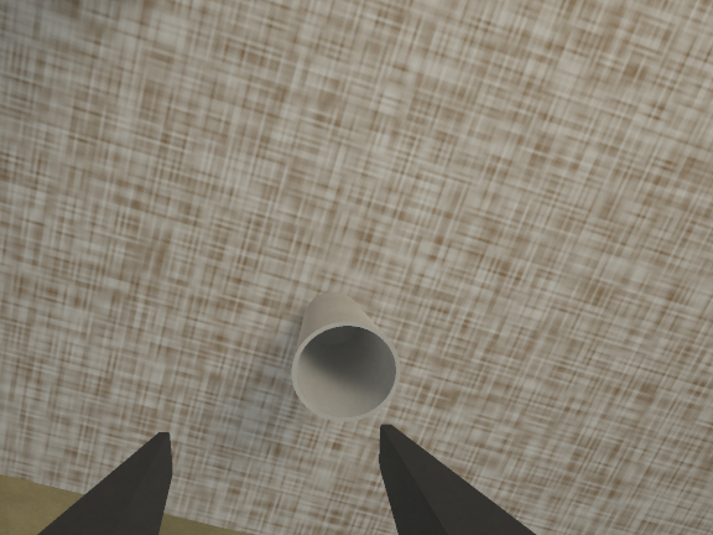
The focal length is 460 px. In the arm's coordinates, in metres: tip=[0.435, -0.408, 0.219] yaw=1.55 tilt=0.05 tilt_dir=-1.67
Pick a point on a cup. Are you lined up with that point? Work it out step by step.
Cup: pixel (343, 361)
Spot straight below the gripper: (285, 276)
Gap right in the image ≈ 0.047 m
Gap up in the image ≈ -0.064 m
Image right, in the arm's axes = (cos(yaw), sin(yaw)) = (cos(1.55), sin(1.55)) = (0.021, 1.000)
Image up, in the arm's axes = (-sin(yaw), cos(yaw)) = (-1.000, 0.021)
Move = gap right × image right + gap up × image up = 0.047 × (0.021, 1.000) + (-0.064) × (-1.000, 0.021) = (0.065, 0.046) m
Goal = tip + move = (0.435, -0.408) + (0.065, 0.046) = (0.500, -0.362) m
Length of the move = √(0.065² + 0.046²) = 0.080 m
Lined up (within 0.02 m)? 0.080 ≥ 0.02, so no
